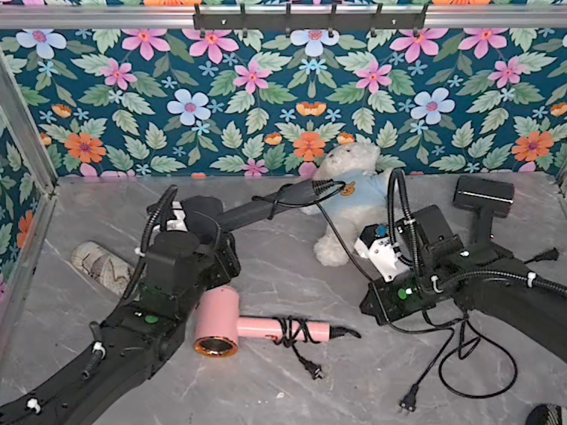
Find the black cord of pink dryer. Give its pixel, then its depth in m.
(295, 329), 0.939 m
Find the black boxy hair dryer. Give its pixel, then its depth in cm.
(490, 198), 112.2 cm
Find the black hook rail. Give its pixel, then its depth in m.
(329, 21), 0.940 m
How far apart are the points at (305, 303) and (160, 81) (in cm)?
51.6
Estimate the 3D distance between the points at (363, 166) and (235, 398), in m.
0.527
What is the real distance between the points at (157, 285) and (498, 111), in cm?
82.8
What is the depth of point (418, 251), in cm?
73.6
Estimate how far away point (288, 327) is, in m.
0.938
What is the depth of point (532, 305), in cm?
58.4
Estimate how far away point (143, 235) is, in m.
0.647
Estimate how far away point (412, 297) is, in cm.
76.7
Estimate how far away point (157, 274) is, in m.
0.650
